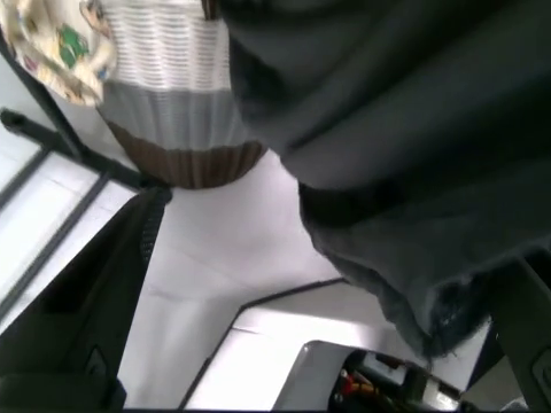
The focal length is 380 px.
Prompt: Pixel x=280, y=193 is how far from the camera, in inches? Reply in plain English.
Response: I'd estimate 31.8 inches.

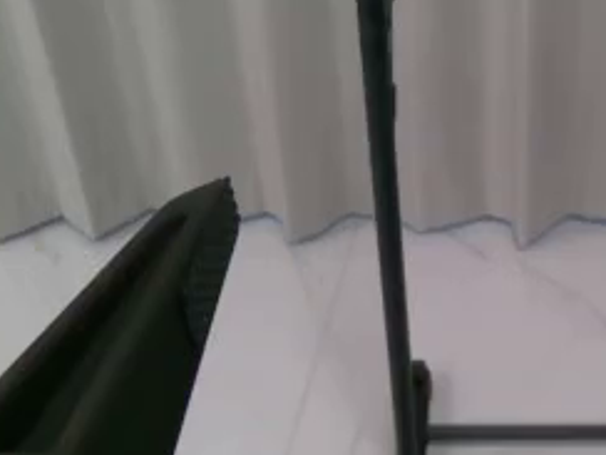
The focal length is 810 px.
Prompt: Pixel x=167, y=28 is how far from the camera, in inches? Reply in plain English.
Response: I'd estimate 55.4 inches.

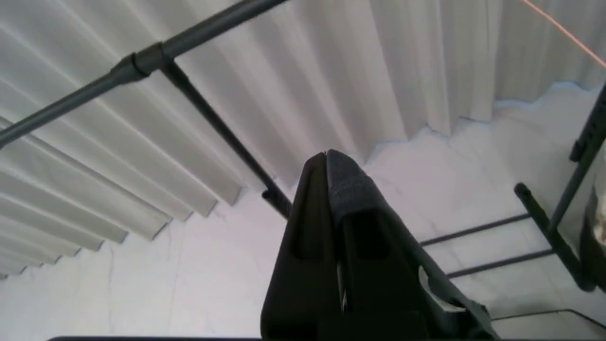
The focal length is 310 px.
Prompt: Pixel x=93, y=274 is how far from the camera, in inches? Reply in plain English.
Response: I'd estimate 73.8 inches.

